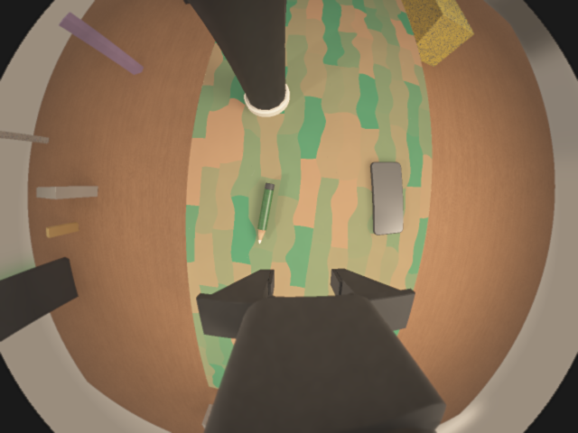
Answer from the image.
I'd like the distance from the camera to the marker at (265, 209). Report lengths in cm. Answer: 36.3 cm
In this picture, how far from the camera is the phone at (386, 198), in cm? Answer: 36.6 cm
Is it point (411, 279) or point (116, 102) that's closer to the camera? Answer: point (411, 279)
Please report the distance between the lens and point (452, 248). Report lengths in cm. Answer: 114.7 cm
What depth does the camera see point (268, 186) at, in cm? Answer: 35.8 cm
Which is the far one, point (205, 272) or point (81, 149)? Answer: point (81, 149)
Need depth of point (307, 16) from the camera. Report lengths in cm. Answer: 32.3 cm
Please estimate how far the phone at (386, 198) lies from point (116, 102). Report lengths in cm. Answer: 204.5 cm
